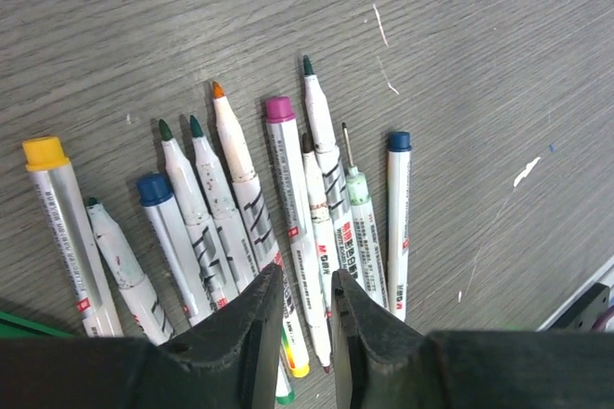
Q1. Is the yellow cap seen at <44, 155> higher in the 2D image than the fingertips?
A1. Yes

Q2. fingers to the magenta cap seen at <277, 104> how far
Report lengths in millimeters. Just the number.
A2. 62

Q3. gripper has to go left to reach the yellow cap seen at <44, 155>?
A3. Yes

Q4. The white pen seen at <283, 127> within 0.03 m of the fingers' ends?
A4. No

